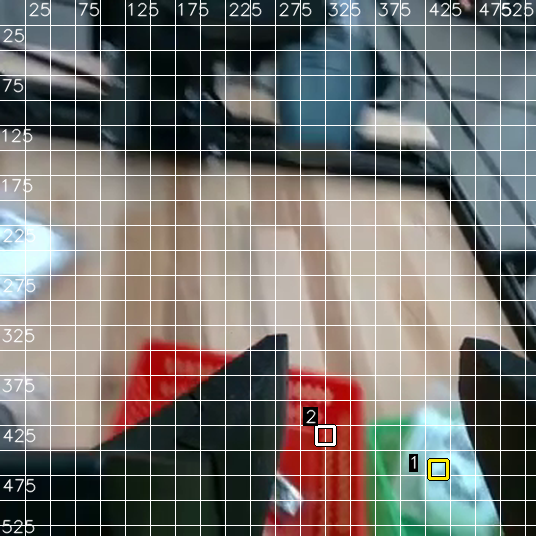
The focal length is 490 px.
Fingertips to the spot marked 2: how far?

roughly 26.8cm

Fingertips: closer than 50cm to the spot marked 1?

yes

